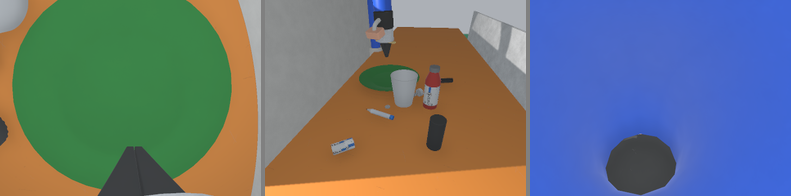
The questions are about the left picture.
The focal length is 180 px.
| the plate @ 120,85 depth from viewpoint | 19 cm. |
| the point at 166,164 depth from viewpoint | 22 cm. |
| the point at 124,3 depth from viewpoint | 16 cm. |
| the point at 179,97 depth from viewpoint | 20 cm. |
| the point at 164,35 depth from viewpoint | 17 cm. |
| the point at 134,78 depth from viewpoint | 19 cm. |
